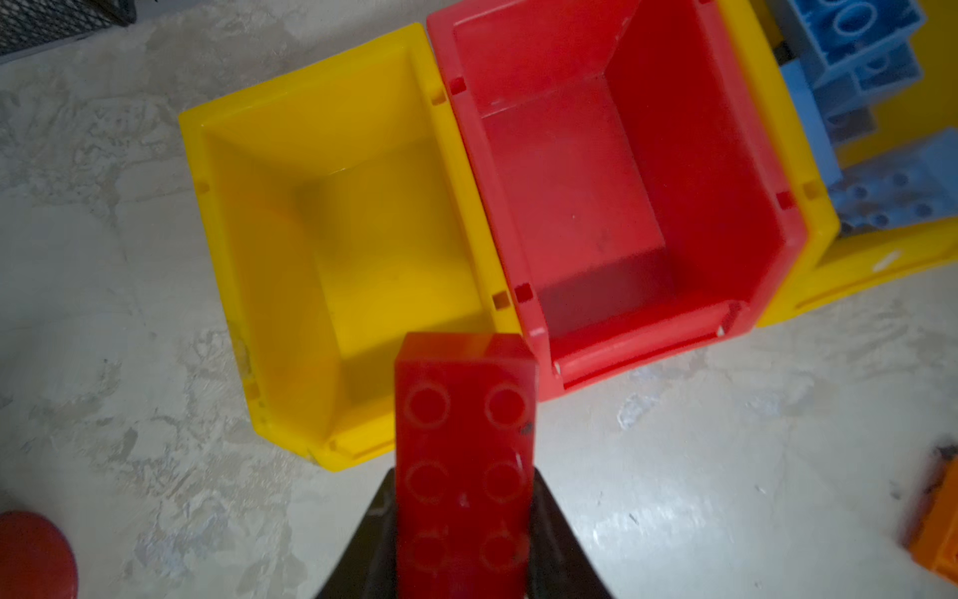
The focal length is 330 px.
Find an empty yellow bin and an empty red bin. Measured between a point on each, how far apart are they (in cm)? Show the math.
Empty yellow bin: at (322, 130), depth ≈ 17.7 cm
Empty red bin: at (700, 155), depth ≈ 16.0 cm
Offset across the image ≈ 18.9 cm
Depth offset = 17.7 - 16.0 = 1.7 cm
Distance = sqrt(offset across the image^2 + depth offset^2) = sqrt(18.9^2 + 1.7^2) = 19.0 cm
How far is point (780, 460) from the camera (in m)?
0.203
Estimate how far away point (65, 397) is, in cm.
23.1
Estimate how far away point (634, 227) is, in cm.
21.0
